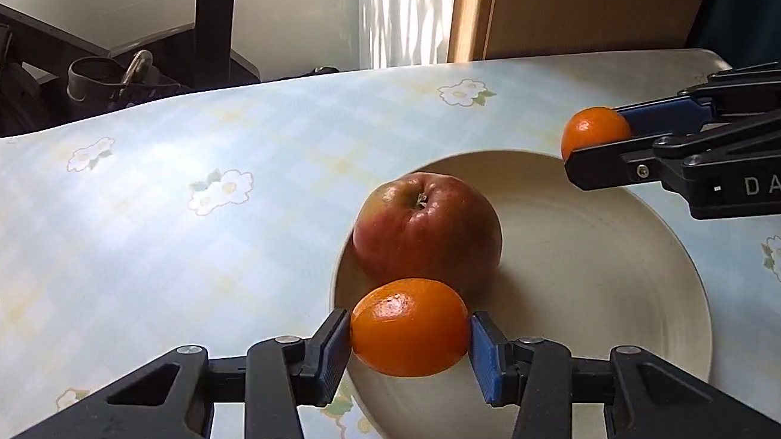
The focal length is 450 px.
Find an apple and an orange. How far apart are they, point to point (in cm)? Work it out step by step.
Apple: at (428, 228), depth ≈ 18.5 cm
Orange: at (409, 327), depth ≈ 13.8 cm
Difference across the image ≈ 3.1 cm
Depth difference = 18.5 - 13.8 = 4.7 cm
Distance = √(difference across the image² + depth difference²) = √(3.1² + 4.7²) = 5.6 cm
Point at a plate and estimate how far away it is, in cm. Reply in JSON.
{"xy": [624, 288], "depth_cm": 22.9}
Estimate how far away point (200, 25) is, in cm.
58.9
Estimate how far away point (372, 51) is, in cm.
90.4
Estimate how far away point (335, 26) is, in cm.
97.8
